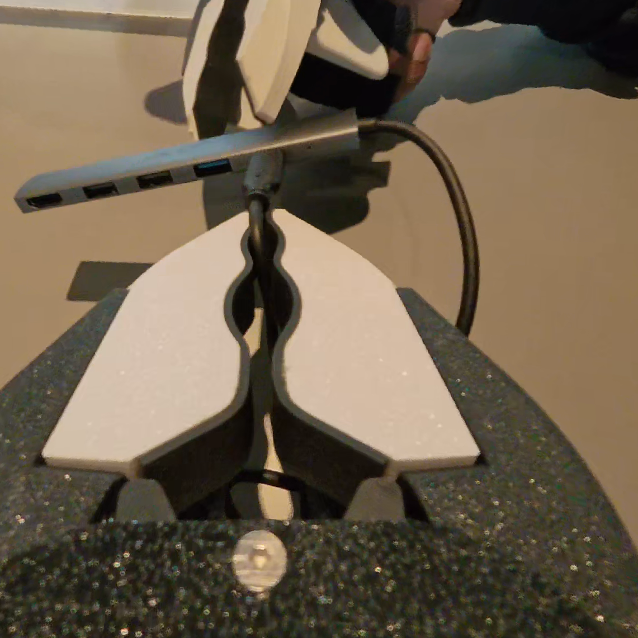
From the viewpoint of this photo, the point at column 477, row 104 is eleven inches away.
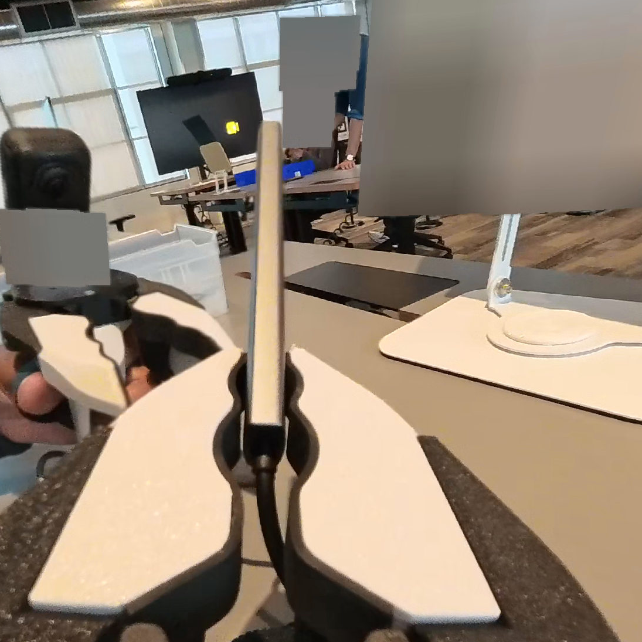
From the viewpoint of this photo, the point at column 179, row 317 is ten inches away.
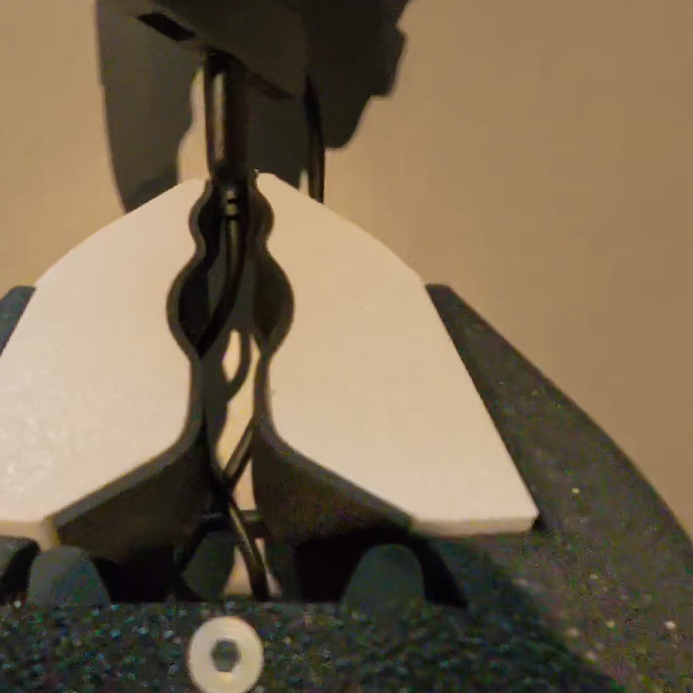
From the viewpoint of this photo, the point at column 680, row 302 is seven inches away.
